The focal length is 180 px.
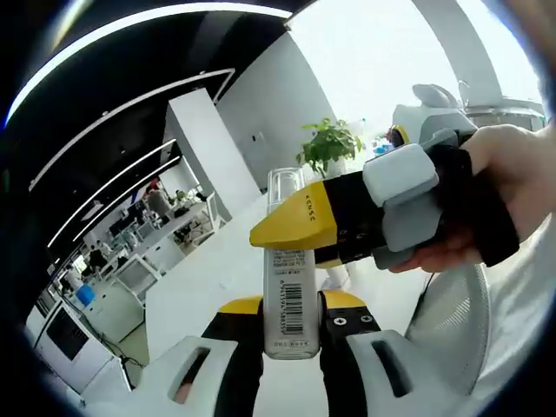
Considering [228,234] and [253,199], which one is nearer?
[228,234]

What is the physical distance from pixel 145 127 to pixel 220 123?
5.624 ft

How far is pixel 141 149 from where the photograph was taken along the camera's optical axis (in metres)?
3.409

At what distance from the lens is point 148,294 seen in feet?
2.722

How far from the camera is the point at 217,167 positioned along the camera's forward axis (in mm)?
2869

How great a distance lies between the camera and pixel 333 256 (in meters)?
0.106

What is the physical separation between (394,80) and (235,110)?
9.897ft

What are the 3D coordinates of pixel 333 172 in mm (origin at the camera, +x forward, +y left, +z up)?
(1057, -308, 214)

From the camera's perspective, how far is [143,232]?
326.3cm

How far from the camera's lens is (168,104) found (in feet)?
7.531

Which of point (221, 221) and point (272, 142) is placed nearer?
point (221, 221)

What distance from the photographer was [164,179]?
15.629 ft

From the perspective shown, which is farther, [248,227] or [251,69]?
[251,69]

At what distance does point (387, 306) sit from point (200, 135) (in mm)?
3138

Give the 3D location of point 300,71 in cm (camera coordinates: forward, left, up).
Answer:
(211.8, -26.8, 197.5)

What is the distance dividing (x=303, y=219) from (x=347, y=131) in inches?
42.28

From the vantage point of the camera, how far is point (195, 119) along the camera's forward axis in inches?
101.03
